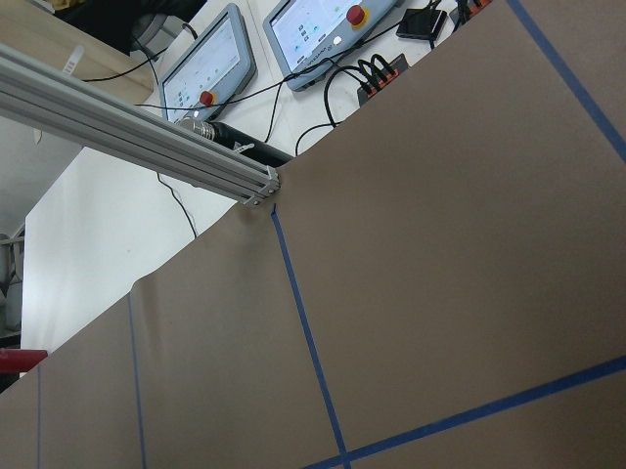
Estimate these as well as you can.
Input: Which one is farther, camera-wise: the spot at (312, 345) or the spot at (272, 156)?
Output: The spot at (272, 156).
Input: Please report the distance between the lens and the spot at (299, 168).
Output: 65.6 cm.
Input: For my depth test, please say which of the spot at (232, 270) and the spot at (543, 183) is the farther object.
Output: The spot at (232, 270).
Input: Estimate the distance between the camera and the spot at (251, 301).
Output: 66.5 cm.
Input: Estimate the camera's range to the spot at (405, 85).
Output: 57.0 cm.
